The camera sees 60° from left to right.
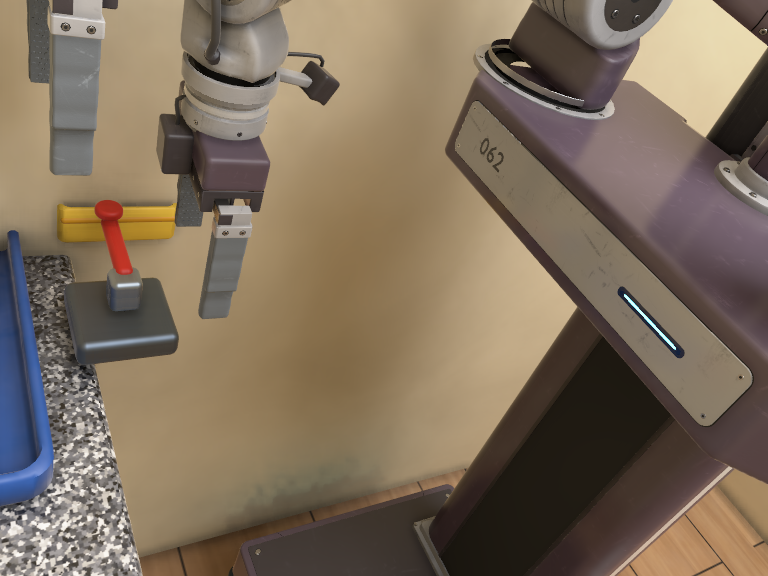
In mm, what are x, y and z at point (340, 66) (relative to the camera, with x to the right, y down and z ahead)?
(-46, -234, 706)

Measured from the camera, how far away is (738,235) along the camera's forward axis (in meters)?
0.51

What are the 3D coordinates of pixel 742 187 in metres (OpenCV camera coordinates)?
(0.310, -0.087, 0.577)

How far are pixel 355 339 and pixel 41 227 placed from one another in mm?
508

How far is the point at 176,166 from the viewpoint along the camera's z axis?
0.51 metres

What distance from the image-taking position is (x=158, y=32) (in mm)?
600

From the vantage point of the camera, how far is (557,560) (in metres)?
0.91

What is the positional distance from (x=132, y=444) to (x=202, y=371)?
0.559 feet

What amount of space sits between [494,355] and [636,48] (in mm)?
784

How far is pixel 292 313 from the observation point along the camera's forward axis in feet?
3.12

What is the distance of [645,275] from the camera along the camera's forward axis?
45.8 centimetres

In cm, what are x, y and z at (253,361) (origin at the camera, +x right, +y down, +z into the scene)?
(-19.3, 10.9, 98.9)

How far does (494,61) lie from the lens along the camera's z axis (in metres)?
0.62

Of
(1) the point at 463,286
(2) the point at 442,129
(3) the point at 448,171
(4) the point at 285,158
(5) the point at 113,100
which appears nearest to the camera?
(5) the point at 113,100

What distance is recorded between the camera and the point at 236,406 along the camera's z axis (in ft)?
3.44

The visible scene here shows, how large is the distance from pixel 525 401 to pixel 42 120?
68.2 cm

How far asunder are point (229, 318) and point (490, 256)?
0.42 metres

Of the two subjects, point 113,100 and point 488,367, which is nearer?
point 113,100

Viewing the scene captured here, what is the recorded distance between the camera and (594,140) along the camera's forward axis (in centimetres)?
57.0

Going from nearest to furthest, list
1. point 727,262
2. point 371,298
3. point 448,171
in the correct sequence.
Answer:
1. point 727,262
2. point 448,171
3. point 371,298

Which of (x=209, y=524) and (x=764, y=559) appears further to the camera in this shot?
(x=764, y=559)

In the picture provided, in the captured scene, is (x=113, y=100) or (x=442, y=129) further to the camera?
(x=442, y=129)

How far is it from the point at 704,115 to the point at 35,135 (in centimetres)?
94.7
